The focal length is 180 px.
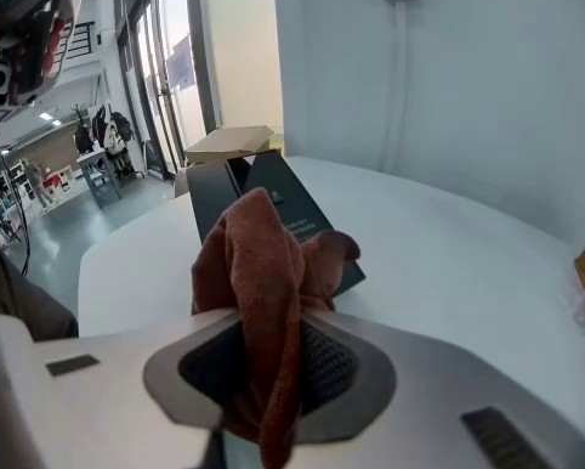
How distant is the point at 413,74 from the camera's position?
31.6 cm

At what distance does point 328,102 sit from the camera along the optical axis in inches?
18.13

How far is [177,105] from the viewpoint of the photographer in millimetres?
1296

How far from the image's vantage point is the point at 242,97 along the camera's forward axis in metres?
0.957

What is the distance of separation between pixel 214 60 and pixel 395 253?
60.19 inches

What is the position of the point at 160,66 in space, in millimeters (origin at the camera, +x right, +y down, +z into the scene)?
(-1241, -1626, 1057)

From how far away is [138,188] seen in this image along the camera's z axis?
221.0 cm

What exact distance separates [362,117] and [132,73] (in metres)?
3.319

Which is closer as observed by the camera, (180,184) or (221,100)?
(180,184)

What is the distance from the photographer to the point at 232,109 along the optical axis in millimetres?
1055

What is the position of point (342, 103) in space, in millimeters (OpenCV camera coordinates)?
(155, -367, 445)

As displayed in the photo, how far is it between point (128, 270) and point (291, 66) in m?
0.663

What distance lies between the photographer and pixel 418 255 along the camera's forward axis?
23.6cm

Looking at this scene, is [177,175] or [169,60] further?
[169,60]

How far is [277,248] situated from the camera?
0.096 m

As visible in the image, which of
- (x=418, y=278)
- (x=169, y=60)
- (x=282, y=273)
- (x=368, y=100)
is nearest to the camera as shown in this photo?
(x=282, y=273)

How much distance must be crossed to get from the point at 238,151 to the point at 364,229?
0.418 meters
